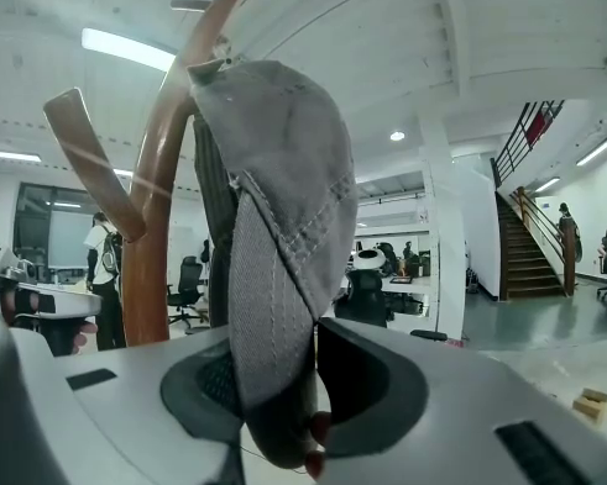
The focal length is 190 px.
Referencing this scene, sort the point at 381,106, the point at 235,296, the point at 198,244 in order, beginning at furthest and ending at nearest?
the point at 198,244 > the point at 381,106 > the point at 235,296

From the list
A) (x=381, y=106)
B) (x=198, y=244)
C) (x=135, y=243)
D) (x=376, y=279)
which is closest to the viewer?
(x=135, y=243)

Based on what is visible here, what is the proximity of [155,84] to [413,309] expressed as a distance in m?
4.60

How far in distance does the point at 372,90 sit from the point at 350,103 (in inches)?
11.54

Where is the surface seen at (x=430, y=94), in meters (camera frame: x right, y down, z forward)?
(1.377, -1.531, 1.414)

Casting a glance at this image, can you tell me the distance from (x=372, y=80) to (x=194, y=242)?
16.257 feet

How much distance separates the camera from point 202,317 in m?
3.10

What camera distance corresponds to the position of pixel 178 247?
4.14 meters

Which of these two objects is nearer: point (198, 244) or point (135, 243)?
point (135, 243)

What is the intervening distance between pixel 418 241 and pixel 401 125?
362.5 centimetres

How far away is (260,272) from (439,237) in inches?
70.11

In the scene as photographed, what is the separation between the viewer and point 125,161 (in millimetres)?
2462

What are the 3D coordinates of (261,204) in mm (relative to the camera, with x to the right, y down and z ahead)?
(-18, -16, 75)

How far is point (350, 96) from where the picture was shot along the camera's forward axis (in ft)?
5.50

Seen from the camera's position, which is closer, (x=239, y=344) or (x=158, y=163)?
(x=239, y=344)

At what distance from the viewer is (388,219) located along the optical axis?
586.0 centimetres

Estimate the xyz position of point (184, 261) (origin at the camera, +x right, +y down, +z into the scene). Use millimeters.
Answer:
(-2158, 370, 3051)

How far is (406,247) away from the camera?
5.01m

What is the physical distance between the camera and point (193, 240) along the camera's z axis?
14.537ft

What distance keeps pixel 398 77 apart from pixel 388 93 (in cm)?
23.9

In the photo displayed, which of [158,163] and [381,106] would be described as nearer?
[158,163]

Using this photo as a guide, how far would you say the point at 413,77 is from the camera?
129.5 centimetres

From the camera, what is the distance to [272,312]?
0.254ft
